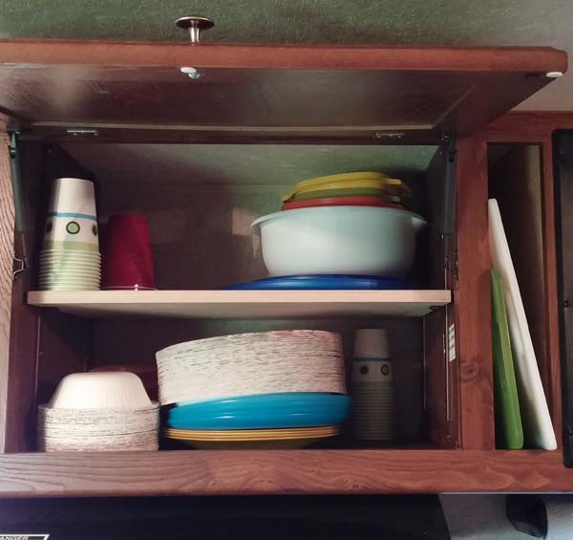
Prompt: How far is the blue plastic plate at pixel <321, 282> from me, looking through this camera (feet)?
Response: About 5.4ft

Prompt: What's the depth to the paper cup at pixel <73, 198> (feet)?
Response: About 5.4ft

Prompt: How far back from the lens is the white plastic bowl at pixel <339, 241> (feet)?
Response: About 5.4ft

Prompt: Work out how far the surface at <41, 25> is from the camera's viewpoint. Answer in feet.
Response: About 5.1ft

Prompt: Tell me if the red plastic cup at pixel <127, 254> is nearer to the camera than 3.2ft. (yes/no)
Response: No

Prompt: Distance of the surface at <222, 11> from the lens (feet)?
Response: About 4.9ft

